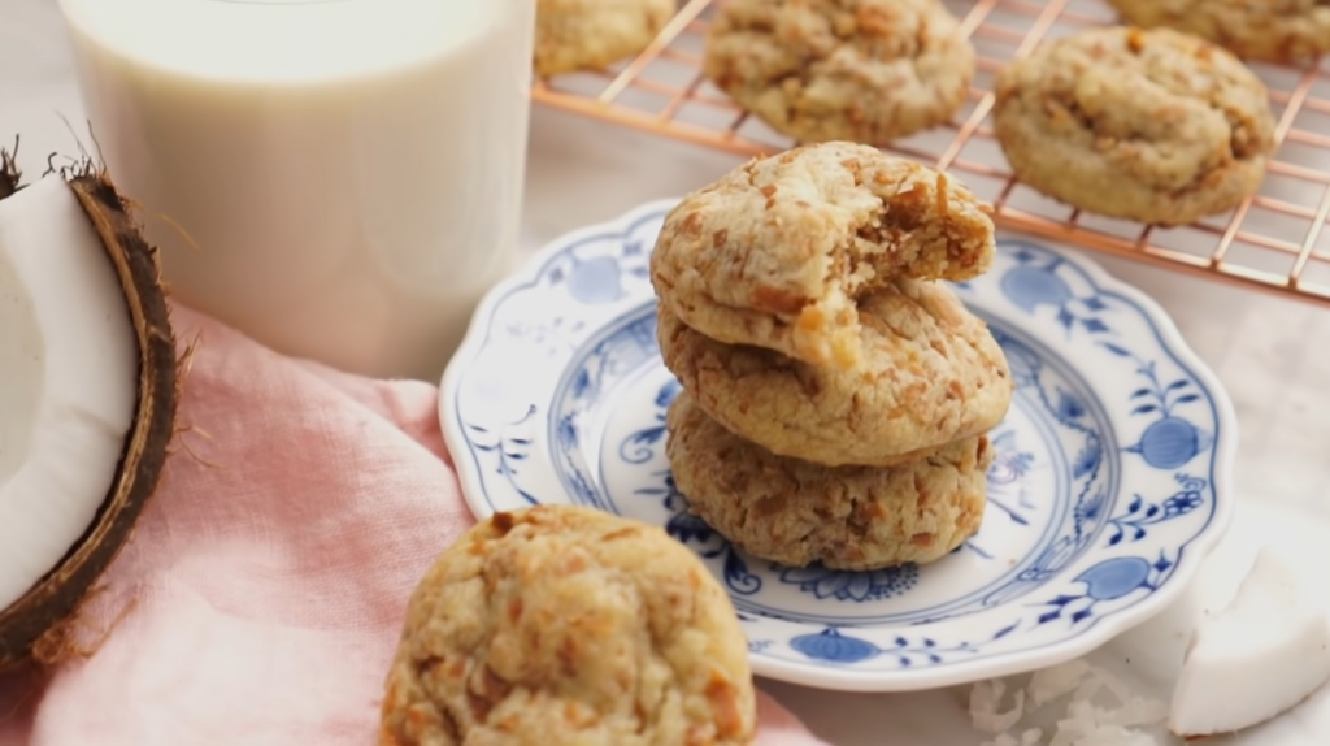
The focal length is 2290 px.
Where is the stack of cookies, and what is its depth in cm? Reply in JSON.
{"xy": [831, 356], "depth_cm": 41.1}
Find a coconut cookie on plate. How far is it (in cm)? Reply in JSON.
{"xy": [863, 399], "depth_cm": 42.9}
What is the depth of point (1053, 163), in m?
0.562
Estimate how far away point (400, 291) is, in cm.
52.1
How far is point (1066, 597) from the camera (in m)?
0.446
